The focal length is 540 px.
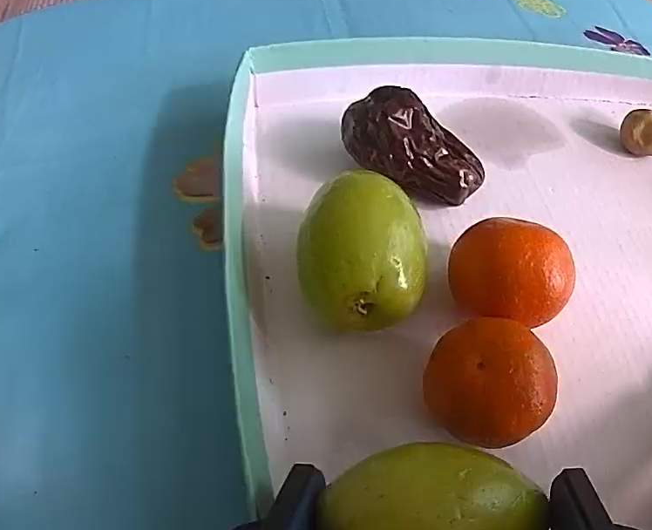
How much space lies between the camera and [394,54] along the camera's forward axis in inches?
9.00

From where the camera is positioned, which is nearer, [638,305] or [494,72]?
[638,305]

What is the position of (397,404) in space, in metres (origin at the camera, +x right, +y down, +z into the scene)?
(0.020, 0.041, 0.152)

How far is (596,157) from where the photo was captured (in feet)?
0.73

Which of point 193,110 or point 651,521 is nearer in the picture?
point 651,521

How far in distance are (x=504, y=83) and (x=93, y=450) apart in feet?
0.77

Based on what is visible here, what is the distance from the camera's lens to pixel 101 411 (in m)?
0.15

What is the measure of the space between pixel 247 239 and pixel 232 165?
0.03m

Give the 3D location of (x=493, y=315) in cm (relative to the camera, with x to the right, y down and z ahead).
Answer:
(4.8, 1.4, 14.8)

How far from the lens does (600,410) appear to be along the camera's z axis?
0.491 feet

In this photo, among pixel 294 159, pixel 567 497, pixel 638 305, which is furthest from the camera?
pixel 294 159

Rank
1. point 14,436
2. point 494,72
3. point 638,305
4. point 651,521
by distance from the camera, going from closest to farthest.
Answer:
point 651,521
point 14,436
point 638,305
point 494,72

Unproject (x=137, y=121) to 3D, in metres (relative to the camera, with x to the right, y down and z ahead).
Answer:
(-0.091, -0.069, 0.237)

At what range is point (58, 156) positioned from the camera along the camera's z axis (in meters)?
0.23

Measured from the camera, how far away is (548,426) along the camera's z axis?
0.483ft

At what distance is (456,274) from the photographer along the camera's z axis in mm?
154

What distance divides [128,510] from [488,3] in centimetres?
34.1

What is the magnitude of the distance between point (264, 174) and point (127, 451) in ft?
0.38

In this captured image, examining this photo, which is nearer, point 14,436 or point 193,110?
point 14,436

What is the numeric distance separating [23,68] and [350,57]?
0.20 metres

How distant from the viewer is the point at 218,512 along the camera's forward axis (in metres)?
0.14

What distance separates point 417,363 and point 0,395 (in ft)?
0.47

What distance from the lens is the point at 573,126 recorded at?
236 millimetres
